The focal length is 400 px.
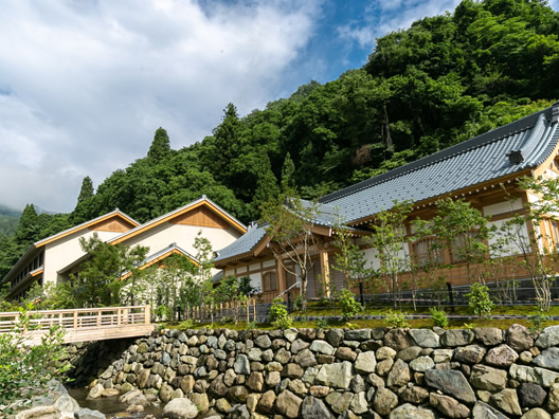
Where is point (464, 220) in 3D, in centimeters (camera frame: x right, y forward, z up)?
(426, 925, -26)

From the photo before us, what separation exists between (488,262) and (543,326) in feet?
8.61

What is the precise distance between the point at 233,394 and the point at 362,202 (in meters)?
9.79

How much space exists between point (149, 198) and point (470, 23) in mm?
33507

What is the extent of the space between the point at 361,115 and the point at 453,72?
790cm

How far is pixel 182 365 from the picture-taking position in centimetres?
1281

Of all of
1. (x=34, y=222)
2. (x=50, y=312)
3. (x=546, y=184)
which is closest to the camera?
(x=546, y=184)

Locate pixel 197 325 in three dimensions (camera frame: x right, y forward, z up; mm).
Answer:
(-2939, 14399, -4154)

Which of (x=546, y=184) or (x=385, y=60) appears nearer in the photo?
(x=546, y=184)

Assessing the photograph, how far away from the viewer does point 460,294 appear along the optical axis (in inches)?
381

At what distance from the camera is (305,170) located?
36806 millimetres

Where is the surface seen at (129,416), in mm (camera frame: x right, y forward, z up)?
(-4161, 11168, -5750)

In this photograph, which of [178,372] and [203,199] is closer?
[178,372]

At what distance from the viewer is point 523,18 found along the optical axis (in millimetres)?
33380

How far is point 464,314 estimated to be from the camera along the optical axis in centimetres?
811

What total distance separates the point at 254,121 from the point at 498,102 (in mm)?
28167

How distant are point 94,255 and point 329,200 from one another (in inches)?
457

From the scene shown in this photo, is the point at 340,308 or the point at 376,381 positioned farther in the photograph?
the point at 340,308

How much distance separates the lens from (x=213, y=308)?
14226 millimetres

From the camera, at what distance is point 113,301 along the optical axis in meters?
17.5

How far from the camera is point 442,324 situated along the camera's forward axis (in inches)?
301

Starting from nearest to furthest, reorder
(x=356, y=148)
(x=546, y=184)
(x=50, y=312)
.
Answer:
(x=546, y=184) → (x=50, y=312) → (x=356, y=148)

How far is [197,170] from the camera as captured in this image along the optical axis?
4140cm
